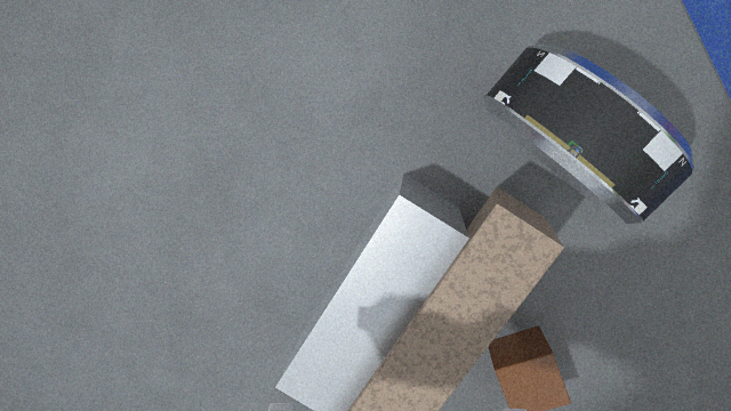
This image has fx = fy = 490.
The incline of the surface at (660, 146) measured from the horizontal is 15°.
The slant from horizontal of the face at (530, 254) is 10°.
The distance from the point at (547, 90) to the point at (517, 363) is 144 millimeters.
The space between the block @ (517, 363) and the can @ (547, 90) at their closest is 77 millimeters.
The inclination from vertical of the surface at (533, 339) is 0°.
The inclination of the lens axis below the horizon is 75°.
